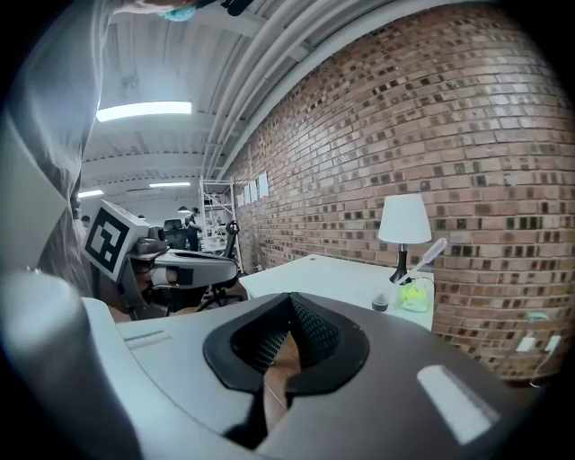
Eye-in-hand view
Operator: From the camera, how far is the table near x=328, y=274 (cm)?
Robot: About 66.5 cm
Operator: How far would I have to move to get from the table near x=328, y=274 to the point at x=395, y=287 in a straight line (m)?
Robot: About 0.322 m
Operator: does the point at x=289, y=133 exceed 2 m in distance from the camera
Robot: Nope
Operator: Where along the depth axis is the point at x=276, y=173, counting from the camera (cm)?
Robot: About 136.8 cm
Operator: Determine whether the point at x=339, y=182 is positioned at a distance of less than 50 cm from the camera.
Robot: Nope
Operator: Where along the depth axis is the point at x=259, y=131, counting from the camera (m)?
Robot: About 1.598 m
